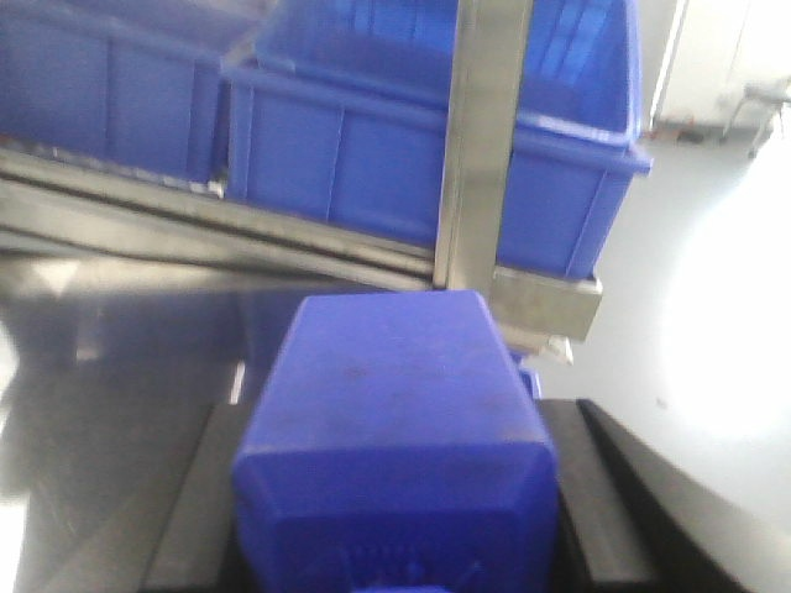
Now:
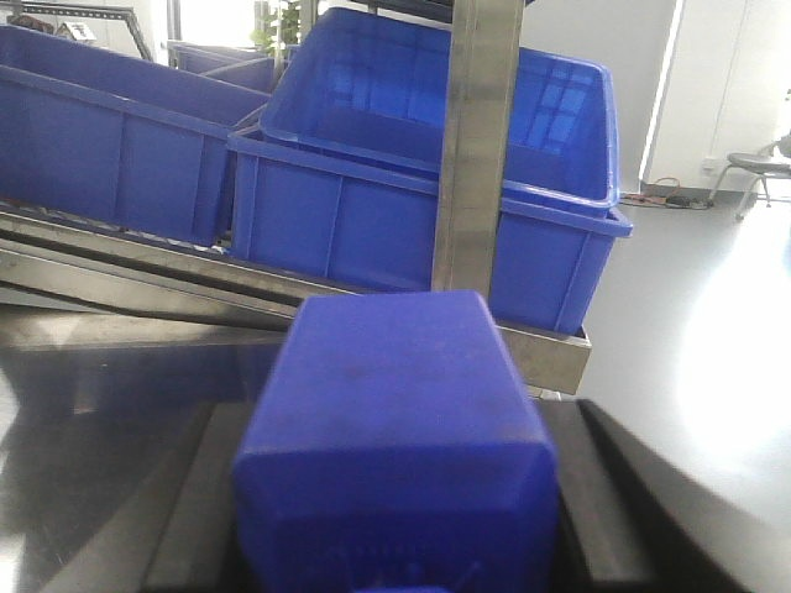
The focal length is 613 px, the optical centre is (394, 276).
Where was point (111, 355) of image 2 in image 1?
[107, 300]
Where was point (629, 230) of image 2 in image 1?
[648, 168]
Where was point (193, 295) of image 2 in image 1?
[190, 238]
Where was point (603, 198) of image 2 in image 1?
[622, 134]
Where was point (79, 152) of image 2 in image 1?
[64, 84]
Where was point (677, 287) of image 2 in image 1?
[686, 223]
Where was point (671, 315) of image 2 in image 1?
[679, 252]
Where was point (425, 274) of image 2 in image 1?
[432, 217]
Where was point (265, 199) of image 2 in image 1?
[262, 135]
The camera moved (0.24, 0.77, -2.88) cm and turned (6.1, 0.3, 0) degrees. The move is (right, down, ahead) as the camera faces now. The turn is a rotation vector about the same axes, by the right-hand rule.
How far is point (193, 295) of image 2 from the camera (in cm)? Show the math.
Match in image 1: (190, 238)
Lens distortion: small
With the camera's turn undone = (190, 238) rotated by (-6.1, -0.3, 0) degrees = (187, 303)
Disparity in y = 303 - 295 = 8 px, too small to triangulate
Depth by eye ≈ 69.8 cm
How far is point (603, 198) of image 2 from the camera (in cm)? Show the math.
Match in image 1: (622, 134)
Lens distortion: small
With the camera's turn undone = (622, 134) rotated by (-6.1, -0.3, 0) degrees = (614, 202)
Disparity in x = 614 - 603 = 11 px
Pixels from centre = 614 - 394 = 220 px
Depth = (focal length * move right - pixels from centre * move ahead) / disparity = (613 * 0.24 - 220 * (-2.88)) / 11 = (147.12 - (-633.6)) / 11 = 780.72 / 11 = 71.0 cm
